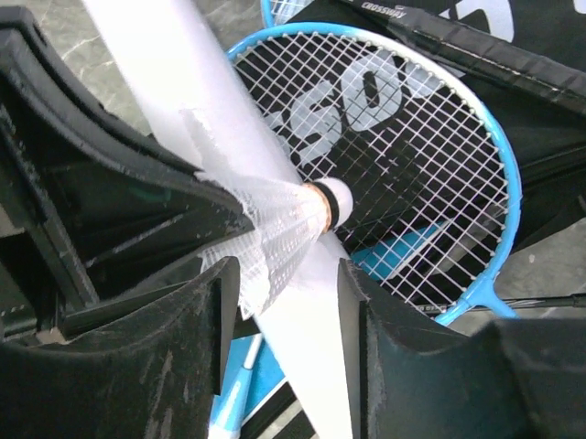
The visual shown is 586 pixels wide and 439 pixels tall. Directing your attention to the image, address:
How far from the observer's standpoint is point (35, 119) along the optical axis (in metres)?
0.118

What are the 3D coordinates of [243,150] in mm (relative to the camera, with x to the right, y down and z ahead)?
(-27, -37, 216)

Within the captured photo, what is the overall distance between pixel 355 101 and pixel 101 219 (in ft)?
0.631

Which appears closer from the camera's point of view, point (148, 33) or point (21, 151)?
point (21, 151)

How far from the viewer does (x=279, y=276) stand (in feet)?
0.539

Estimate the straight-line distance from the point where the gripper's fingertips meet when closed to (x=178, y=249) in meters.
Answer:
0.058

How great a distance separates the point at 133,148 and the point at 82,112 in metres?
0.022

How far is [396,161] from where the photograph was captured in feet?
0.867

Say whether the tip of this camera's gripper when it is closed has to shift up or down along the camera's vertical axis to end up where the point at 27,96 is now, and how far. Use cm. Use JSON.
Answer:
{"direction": "up", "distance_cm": 5.1}

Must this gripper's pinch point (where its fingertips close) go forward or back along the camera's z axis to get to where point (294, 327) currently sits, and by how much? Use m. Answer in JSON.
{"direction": "forward", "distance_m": 0.040}

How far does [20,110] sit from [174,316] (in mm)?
78

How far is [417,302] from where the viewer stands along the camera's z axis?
0.268 meters

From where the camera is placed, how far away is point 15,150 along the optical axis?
11.3cm

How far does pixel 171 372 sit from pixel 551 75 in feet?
0.836

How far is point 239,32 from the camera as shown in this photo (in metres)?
0.335

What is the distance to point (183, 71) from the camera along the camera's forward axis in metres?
0.218

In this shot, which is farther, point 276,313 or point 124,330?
point 276,313

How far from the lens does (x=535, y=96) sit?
23.4 centimetres

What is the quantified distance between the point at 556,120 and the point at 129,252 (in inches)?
10.29

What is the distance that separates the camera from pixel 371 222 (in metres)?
0.263

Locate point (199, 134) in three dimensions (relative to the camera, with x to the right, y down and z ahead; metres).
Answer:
(-0.050, -0.045, 0.212)

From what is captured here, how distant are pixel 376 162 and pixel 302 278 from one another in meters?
0.115

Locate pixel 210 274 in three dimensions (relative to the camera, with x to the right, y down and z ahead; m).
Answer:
(-0.026, 0.017, 0.127)

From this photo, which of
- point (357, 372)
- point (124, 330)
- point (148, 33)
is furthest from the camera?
point (148, 33)

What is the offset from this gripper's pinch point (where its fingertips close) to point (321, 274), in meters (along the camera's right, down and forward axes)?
(0.016, 0.009, 0.044)

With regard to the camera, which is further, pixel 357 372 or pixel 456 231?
pixel 456 231

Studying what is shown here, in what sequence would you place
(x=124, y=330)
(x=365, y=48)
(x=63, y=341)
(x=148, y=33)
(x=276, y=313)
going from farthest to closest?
1. (x=365, y=48)
2. (x=148, y=33)
3. (x=276, y=313)
4. (x=63, y=341)
5. (x=124, y=330)
